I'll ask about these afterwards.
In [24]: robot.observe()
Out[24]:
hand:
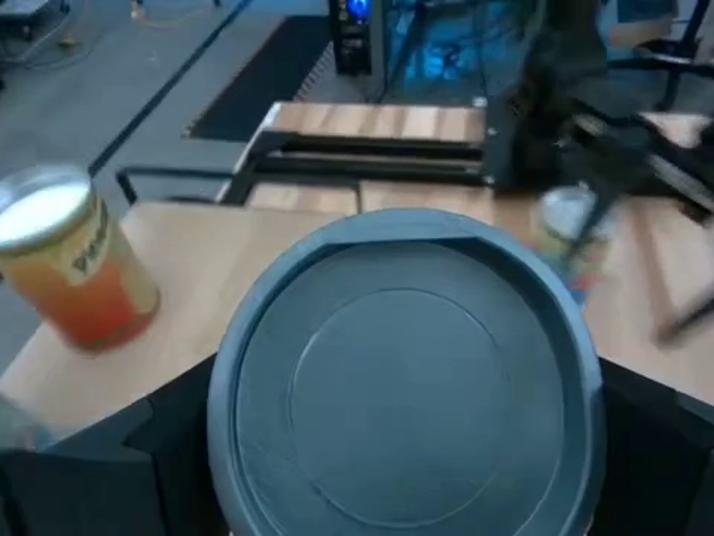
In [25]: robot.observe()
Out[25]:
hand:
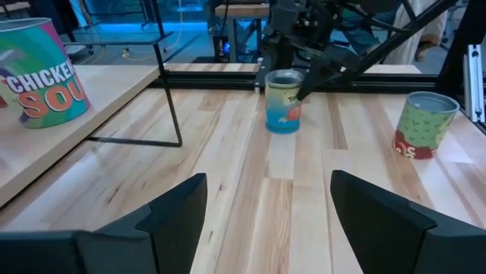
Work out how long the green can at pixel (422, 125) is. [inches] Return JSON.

{"estimate_in": 4.2}

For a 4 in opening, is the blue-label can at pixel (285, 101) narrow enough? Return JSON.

{"estimate": true}

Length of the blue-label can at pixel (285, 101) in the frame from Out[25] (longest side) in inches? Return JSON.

{"estimate_in": 4.5}

